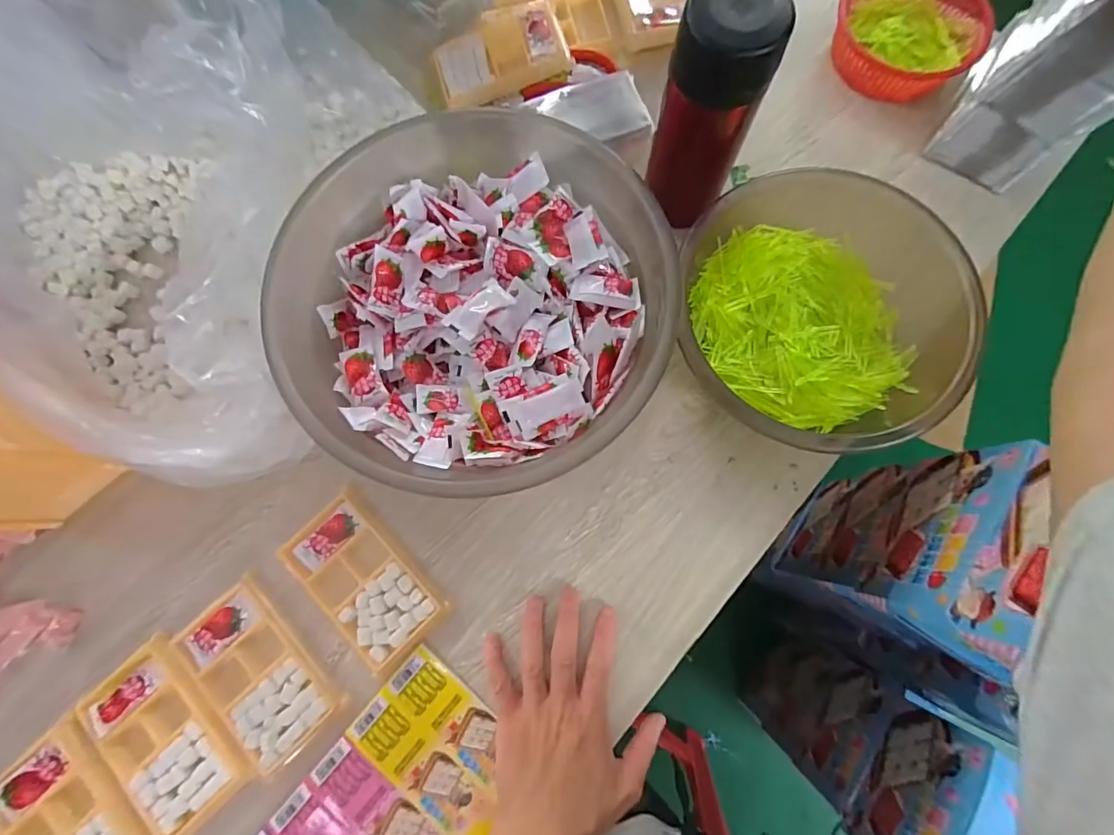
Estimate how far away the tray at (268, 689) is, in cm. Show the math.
Opposite edges: (206, 607), (309, 742)
Real size ≈ 12.9 cm
Size in pixels = √((309 - 206)² + (742 - 607)²) = 170 px
Focal length ≈ 470 px
Depth = focal length × real size / size in pixels = 470 × 12.9 / 170 = 35.7 cm
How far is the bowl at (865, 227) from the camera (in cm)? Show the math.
Opposite edges: (680, 314), (987, 314)
Real size ≈ 24.6 cm
Size in pixels = 987 - 680 = 307 px
Depth = focal length × real size / size in pixels = 470 × 24.6 / 307 = 37.7 cm
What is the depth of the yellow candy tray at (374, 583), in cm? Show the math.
Opposite edges: (313, 518), (417, 644)
Real size ≈ 13.1 cm
Size in pixels = √((417 - 313)² + (644 - 518)²) = 163 px
Depth = focal length × real size / size in pixels = 470 × 13.1 / 163 = 37.8 cm
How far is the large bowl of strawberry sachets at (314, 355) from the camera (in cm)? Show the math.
Opposite edges: (260, 302), (681, 302)
Real size ≈ 34.4 cm
Size in pixels = 681 - 260 = 421 px
Depth = focal length × real size / size in pixels = 470 × 34.4 / 421 = 38.4 cm
